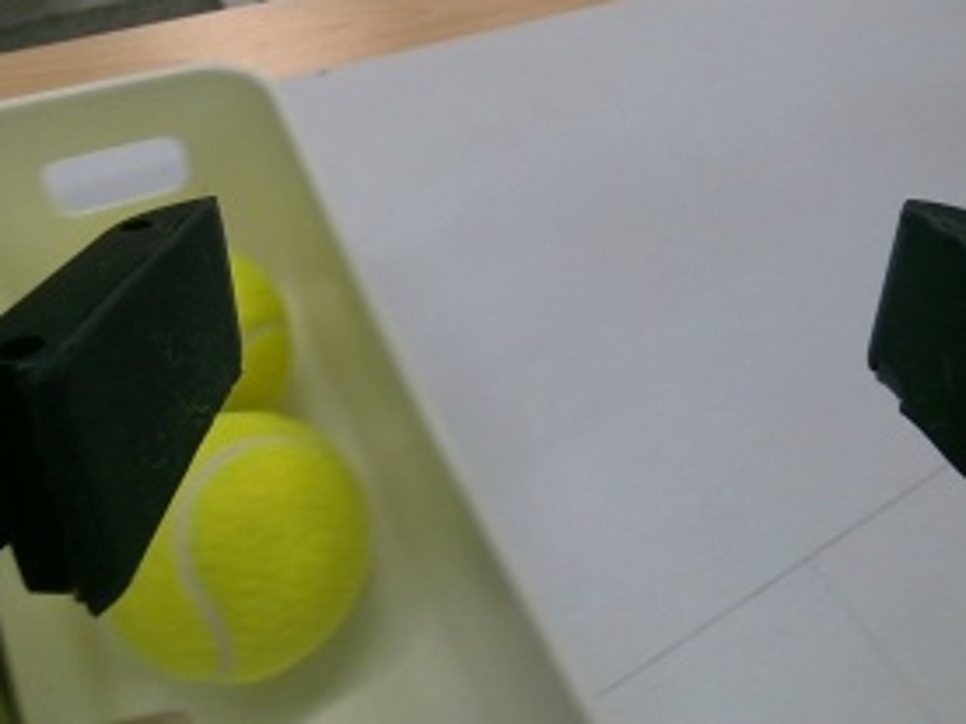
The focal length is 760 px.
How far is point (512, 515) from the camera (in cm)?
25.0
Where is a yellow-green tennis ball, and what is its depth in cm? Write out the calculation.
Pixel: (246, 585)
Edge pixels: (192, 682), (322, 442)
Size in the image = sqrt((322 - 192)^2 + (682 - 442)^2) = 273 px
True size ≈ 6.6 cm
Depth = focal length * true size / size in the image = 760 * 6.6 / 273 = 18.4 cm
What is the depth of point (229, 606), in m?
0.18
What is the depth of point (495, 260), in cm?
31.6
